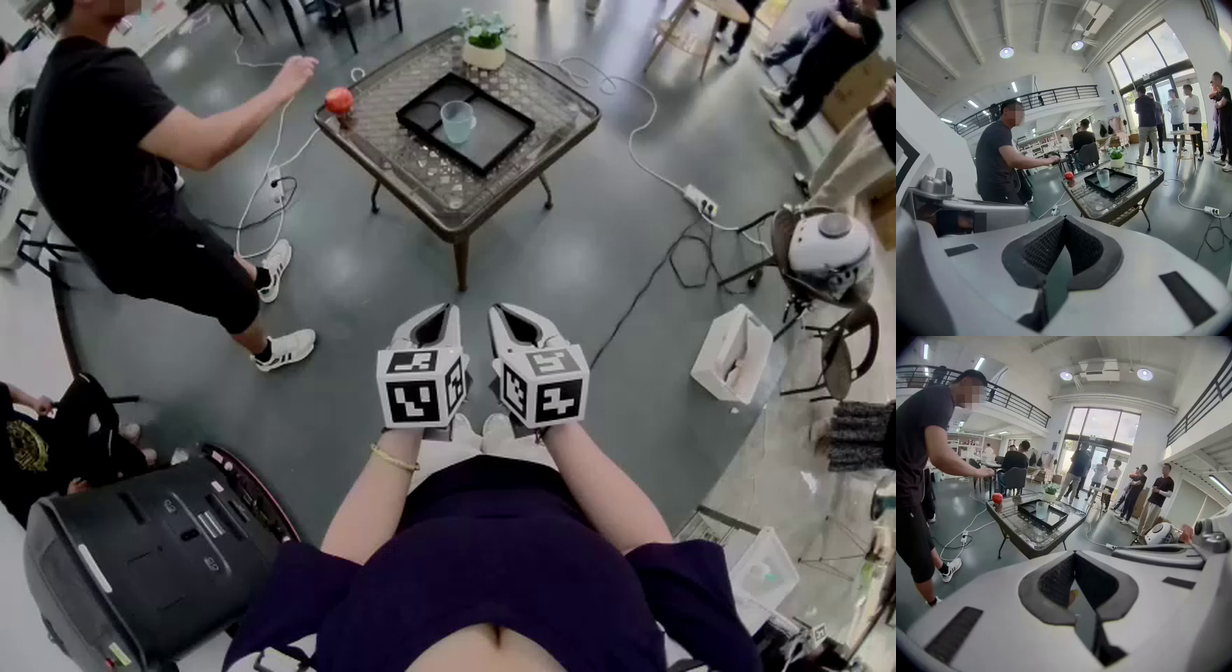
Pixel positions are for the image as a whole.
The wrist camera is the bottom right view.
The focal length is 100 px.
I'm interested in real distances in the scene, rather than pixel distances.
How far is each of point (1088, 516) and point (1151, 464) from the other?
338.7 cm

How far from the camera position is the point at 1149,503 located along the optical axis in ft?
6.017

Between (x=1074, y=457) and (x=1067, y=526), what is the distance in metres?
2.148

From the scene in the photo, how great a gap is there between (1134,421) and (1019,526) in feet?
18.387

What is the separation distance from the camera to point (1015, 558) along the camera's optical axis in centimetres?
94.1

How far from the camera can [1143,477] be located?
2.168 metres

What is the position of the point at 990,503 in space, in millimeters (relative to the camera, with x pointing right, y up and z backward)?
(-562, 7, -666)

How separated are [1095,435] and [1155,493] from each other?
12.514 ft

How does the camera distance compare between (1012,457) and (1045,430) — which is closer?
(1012,457)

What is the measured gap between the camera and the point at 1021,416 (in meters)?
3.287

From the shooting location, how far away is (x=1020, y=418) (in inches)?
128.55

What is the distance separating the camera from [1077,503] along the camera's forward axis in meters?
3.088

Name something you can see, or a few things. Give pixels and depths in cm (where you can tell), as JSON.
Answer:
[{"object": "cup", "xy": [1041, 509], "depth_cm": 61.4}, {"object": "tray", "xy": [1057, 520]}]

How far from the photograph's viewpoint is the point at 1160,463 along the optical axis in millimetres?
2669

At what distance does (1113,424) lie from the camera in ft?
11.337

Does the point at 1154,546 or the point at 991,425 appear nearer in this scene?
the point at 1154,546

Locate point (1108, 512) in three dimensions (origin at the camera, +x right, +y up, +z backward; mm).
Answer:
(1437, -292, -3025)

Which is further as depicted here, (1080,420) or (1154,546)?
(1080,420)
